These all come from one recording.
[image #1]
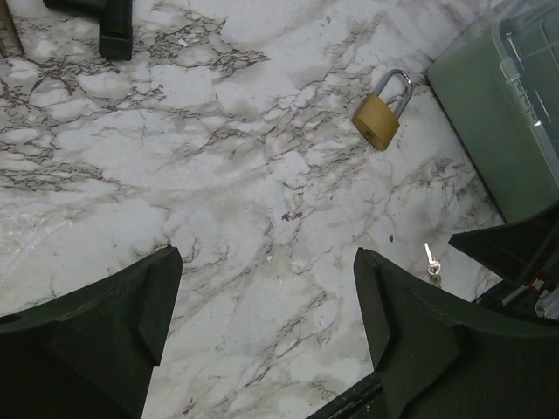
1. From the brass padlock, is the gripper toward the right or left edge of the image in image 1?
Left
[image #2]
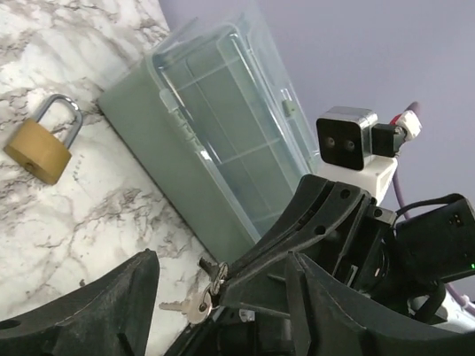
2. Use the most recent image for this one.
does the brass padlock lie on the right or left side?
Left
